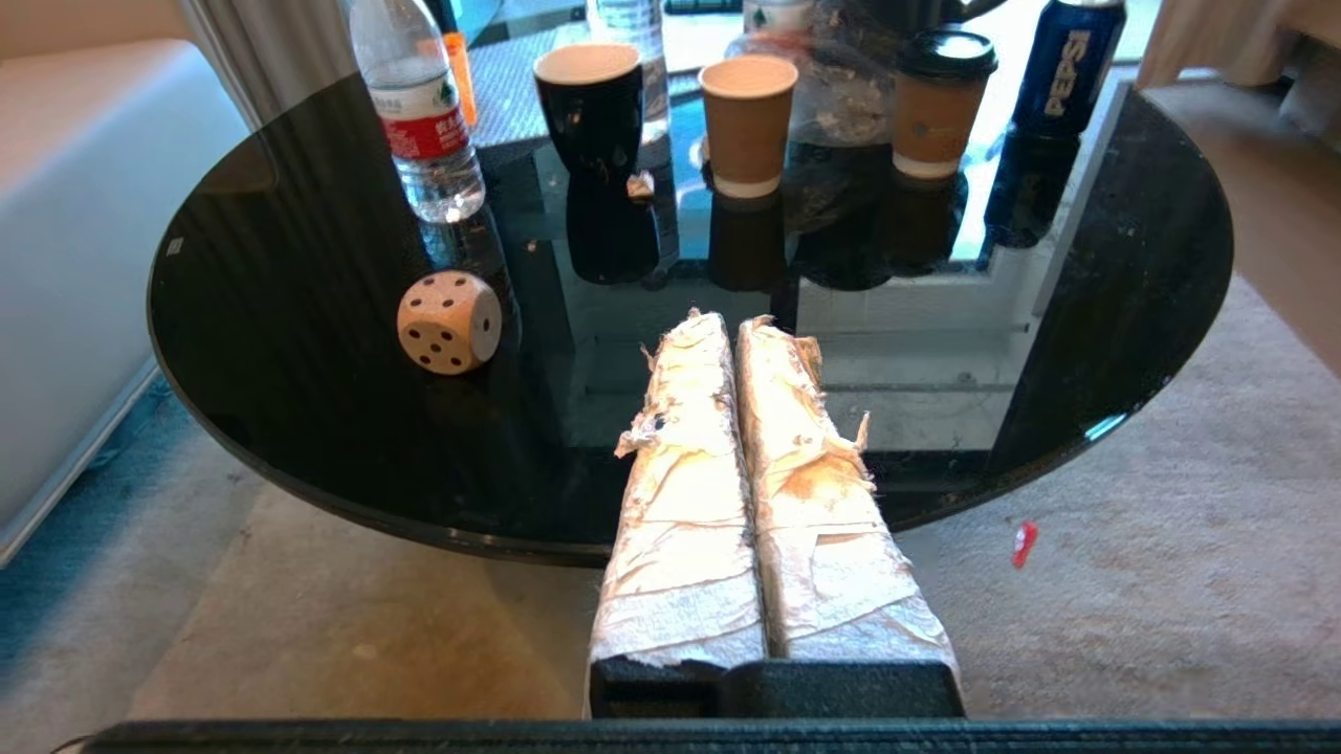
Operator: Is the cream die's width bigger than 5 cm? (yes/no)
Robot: yes
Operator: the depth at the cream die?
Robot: about 41.8 cm
